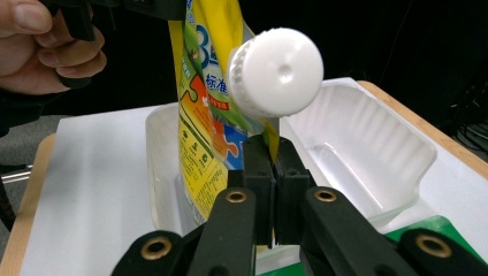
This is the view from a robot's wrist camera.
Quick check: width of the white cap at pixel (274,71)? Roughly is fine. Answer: 30 millimetres
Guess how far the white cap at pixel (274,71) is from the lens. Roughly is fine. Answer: 76 millimetres
